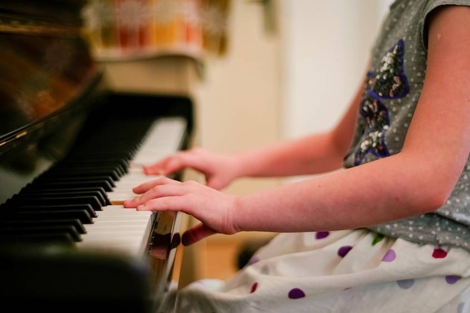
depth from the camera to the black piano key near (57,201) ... 73 centimeters.
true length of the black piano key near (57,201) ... 9 centimeters.
